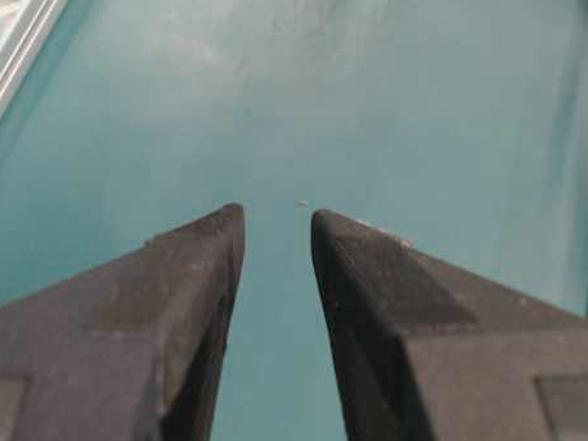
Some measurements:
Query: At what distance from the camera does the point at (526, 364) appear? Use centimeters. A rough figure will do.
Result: That's 8 centimeters.
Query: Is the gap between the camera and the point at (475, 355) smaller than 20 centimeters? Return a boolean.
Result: true
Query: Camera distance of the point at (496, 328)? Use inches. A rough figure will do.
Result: It's roughly 3 inches from the lens.
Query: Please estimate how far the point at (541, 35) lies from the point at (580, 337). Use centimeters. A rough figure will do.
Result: Approximately 28 centimeters.
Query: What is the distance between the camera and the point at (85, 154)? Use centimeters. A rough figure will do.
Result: I'd estimate 28 centimeters.
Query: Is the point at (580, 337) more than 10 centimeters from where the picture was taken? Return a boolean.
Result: false
